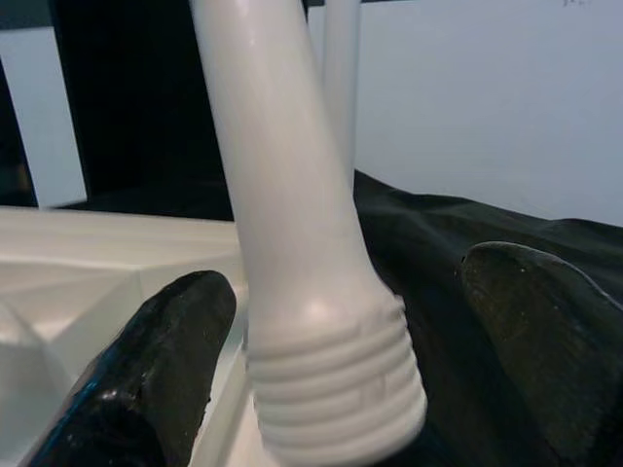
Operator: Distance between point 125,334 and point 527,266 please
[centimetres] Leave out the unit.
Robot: 7.8
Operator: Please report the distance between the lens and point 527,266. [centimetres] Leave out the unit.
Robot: 7.9
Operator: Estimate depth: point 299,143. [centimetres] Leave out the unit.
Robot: 10.9
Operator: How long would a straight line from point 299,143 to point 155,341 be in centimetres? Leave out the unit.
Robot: 6.4
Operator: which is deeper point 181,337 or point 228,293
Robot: point 228,293
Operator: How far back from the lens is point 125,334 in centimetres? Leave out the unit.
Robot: 6.9
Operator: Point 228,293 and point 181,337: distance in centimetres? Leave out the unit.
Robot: 2.9
